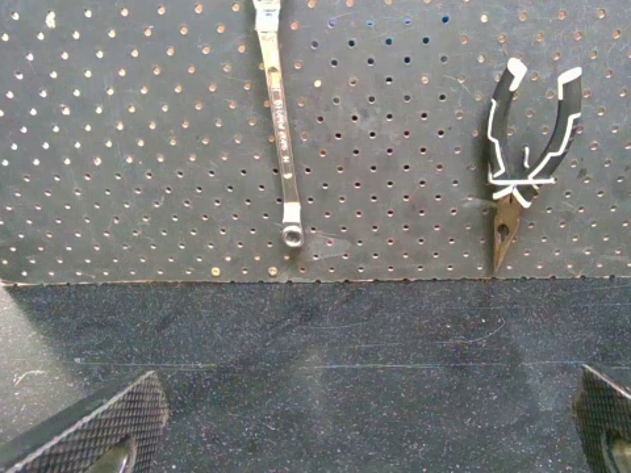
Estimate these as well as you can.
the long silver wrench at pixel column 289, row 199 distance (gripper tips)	0.260 m
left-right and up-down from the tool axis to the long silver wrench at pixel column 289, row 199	Left by 0.071 m; down by 0.051 m
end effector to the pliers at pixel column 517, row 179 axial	0.222 m
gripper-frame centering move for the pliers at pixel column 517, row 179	Right by 0.098 m; down by 0.023 m
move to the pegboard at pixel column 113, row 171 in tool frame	Left by 0.214 m; down by 0.031 m; forward by 0.246 m
